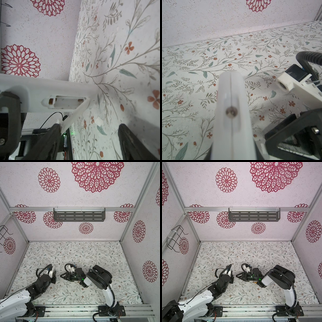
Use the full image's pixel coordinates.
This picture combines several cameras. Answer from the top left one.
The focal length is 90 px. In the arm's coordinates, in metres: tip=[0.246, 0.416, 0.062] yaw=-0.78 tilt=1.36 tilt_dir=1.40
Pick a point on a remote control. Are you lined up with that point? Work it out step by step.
Remote control: pixel (46, 88)
Where the gripper would land if it went straight down: (121, 127)
Error right in the image: about -0.020 m
Error up in the image: about 0.041 m
Image right, in the arm's axes = (cos(yaw), sin(yaw)) = (cos(-0.78), sin(-0.78)) = (0.711, -0.703)
Image up, in the arm's axes = (-sin(yaw), cos(yaw)) = (0.703, 0.711)
Move = error right * image right + error up * image up = -0.020 * (0.711, -0.703) + 0.041 * (0.703, 0.711) = (0.015, 0.043) m
Target = tip + move = (0.246, 0.416) + (0.015, 0.043) = (0.261, 0.459) m
Length of the move = sqrt(0.015^2 + 0.043^2) = 0.046 m
Lined up (within 0.02 m)? 0.046 >= 0.02, so no
